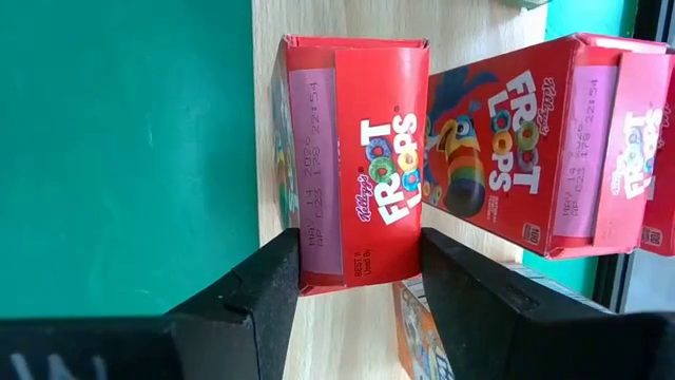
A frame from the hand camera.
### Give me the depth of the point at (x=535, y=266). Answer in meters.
0.32 meters

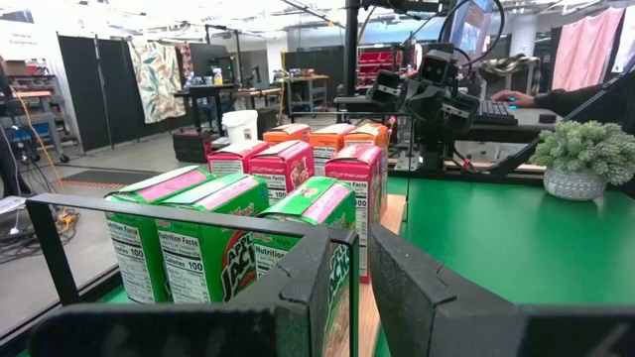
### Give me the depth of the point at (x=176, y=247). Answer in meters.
0.20 meters

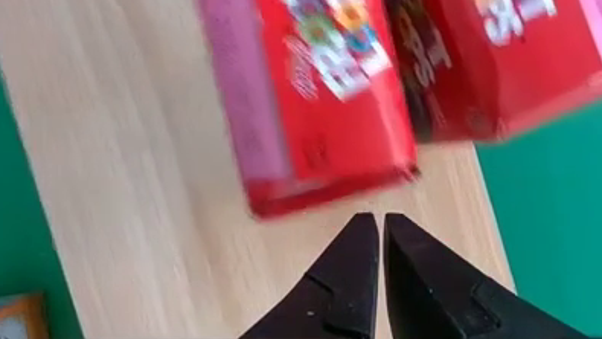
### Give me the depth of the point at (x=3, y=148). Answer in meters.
0.27 meters

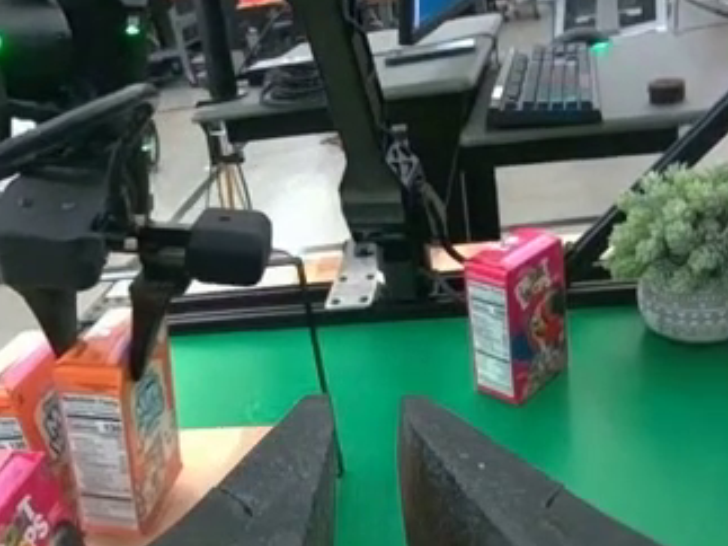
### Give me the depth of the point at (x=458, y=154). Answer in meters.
1.13 meters

